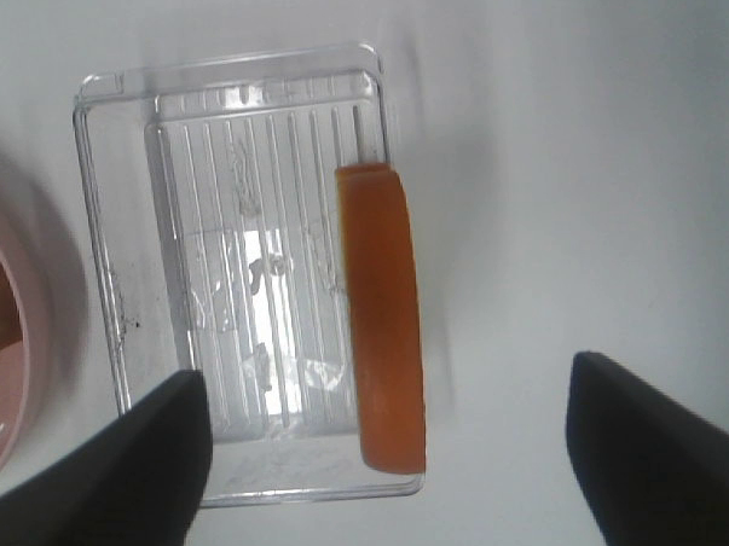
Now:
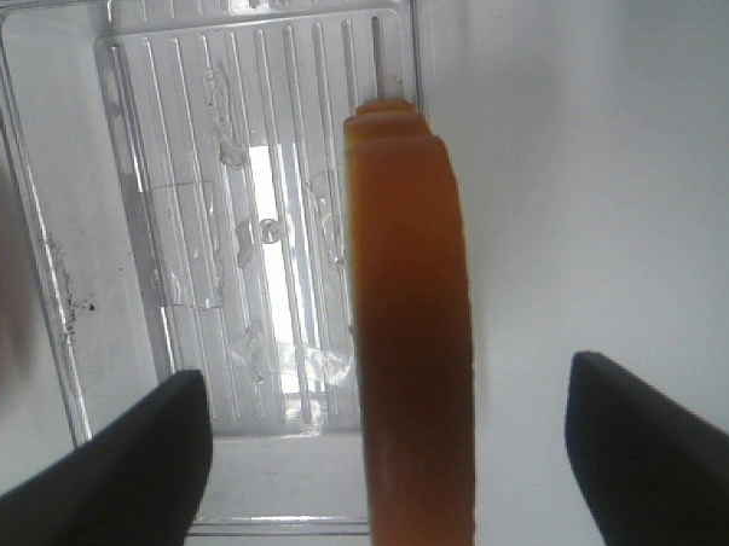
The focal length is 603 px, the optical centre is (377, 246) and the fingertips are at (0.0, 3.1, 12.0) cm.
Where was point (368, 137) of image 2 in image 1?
[348, 174]
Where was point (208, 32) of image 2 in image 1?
[231, 118]
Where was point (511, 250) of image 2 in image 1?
[466, 278]
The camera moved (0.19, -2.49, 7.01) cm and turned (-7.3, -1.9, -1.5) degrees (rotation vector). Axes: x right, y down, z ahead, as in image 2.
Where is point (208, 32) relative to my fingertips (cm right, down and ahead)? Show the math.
Same point in image 1: (231, 118)
Lens distortion: small
Corrected for the turn = (231, 118) rotated by (7.3, 1.9, 1.5) degrees = (252, 33)
Parallax in x = 252 - 208 = 44 px
Pixels from centre = 252 - 377 = -125 px
Depth = (focal length · move right - pixels from centre · move ahead) / parallax = (603 · 0.19 - (-125) · 7.01) / 44 = (114.57 - (-876.25)) / 44 = 990.82 / 44 = 22.5 cm
Right of the camera = (x - centre x) · depth / focal length = (208 - 377) · 22.5 / 603 = -6.3 cm
Down from the camera = (y - centre y) · depth / focal length = (32 - 246) · 22.5 / 603 = -8.0 cm
Offset = (right, down, depth) - fingertips = (-6.3, -8.0, 22.5) - (0.0, 3.1, 12.0) = (-6.3, -11.1, 10.5) cm
Between the fingers? no
